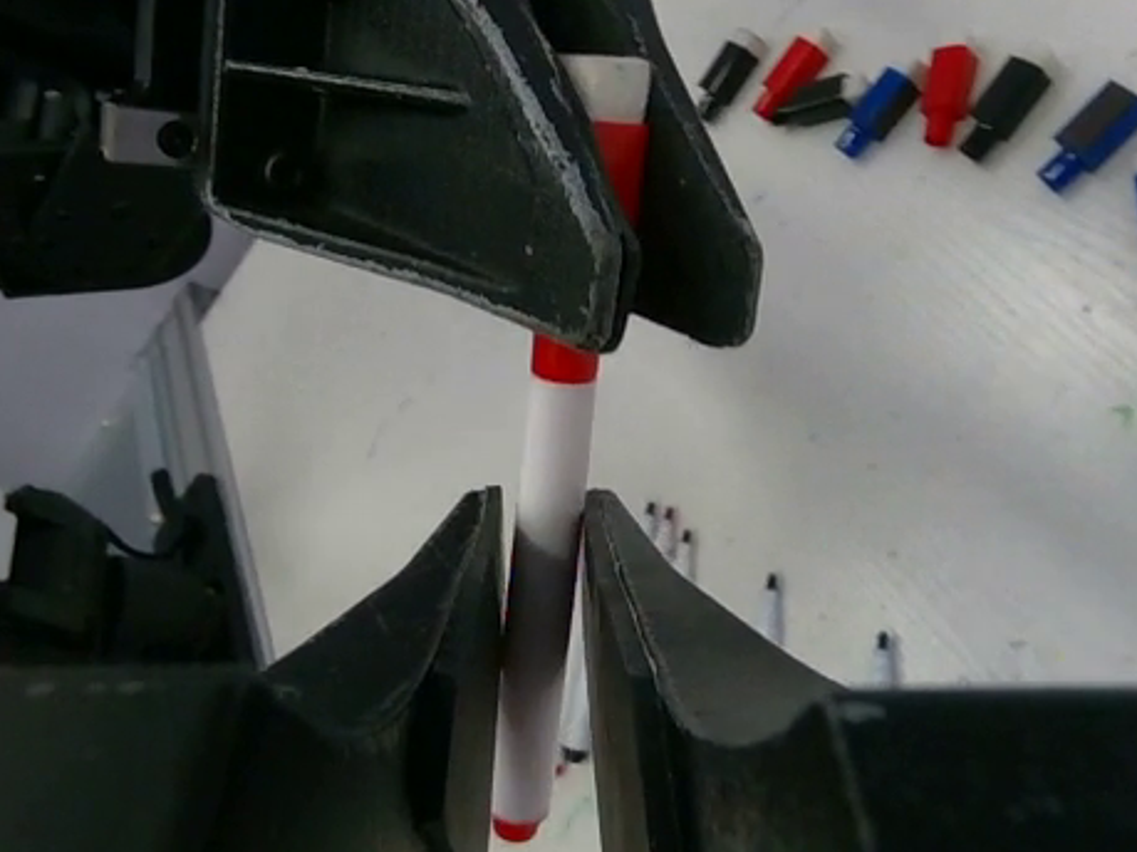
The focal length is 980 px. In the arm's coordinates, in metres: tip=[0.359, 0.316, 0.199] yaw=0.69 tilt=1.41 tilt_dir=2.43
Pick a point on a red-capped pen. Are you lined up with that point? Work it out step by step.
Red-capped pen: at (551, 474)
Going straight down, the gripper lands at: (1013, 620)
Offset right in the image ≈ 0.016 m, after correcting for the viewing angle (in raw pixels, the point is left of the landing spot)
Offset up in the image ≈ -0.011 m, after correcting for the viewing angle (in raw pixels, the point is above the landing spot)
Image right, in the arm's axes = (cos(yaw), sin(yaw)) = (cos(0.69), sin(0.69)) = (0.771, 0.637)
Image up, in the arm's axes = (-sin(yaw), cos(yaw)) = (-0.637, 0.771)
Move = offset right × image right + offset up × image up = 0.016 × (0.771, 0.637) + (-0.011) × (-0.637, 0.771) = (0.019, 0.002) m
New position = tip + move = (0.359, 0.316) + (0.019, 0.002) = (0.378, 0.318) m
Length of the move = √(0.019² + 0.002²) = 0.019 m
Lined up (within 0.02 m)? 0.019 < 0.02, so yes
